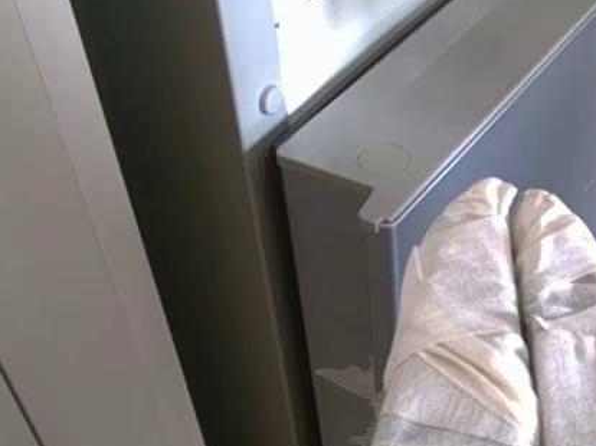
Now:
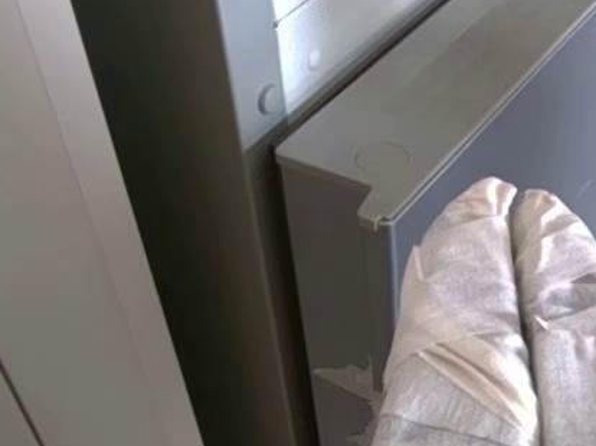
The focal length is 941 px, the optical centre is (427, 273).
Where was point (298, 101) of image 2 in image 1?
[299, 102]
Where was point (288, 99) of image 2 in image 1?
[289, 100]
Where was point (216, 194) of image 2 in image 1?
[217, 196]
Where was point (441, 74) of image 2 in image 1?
[443, 74]
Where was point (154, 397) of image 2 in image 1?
[156, 398]
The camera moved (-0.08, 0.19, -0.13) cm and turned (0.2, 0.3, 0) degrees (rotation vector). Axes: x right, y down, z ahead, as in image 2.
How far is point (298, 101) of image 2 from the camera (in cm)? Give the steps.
Match in image 1: (299, 102)
Lens distortion: small
With the camera's turn undone = (299, 102) rotated by (-0.2, -0.3, 0) degrees = (294, 105)
Parallax in x = 294 − 298 = -4 px, too small to triangulate
Estimated depth ≈ 34.5 cm
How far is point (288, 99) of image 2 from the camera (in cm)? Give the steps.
Match in image 1: (289, 100)
Lens distortion: small
With the camera's turn undone = (289, 100) rotated by (-0.2, -0.3, 0) degrees = (284, 103)
Parallax in x = 284 − 288 = -4 px, too small to triangulate
Estimated depth ≈ 33.9 cm
